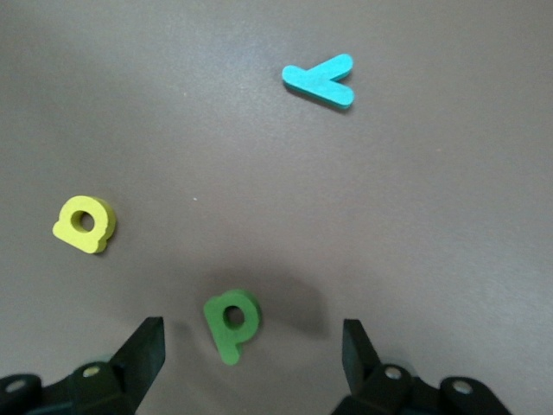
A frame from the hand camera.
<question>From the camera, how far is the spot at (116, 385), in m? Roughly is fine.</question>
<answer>0.10 metres.</answer>
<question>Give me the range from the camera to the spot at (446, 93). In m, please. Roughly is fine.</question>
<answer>0.16 metres.</answer>
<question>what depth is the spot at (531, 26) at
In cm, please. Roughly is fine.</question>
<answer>16 centimetres.</answer>
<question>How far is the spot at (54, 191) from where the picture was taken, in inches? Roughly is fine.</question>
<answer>7 inches.</answer>
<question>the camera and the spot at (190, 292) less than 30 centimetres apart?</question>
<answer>Yes.</answer>
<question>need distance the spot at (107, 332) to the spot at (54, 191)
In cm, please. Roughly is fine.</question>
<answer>8 centimetres.</answer>
